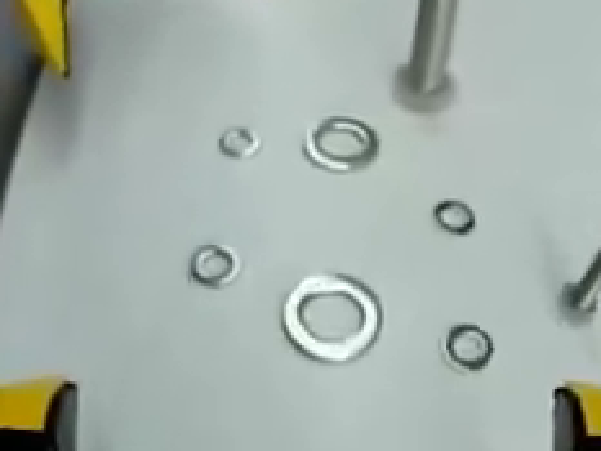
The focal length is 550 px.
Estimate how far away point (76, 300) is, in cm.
19.6
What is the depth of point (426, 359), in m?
0.180
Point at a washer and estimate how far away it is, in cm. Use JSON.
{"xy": [344, 349], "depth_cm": 18.3}
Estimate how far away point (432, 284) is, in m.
0.203
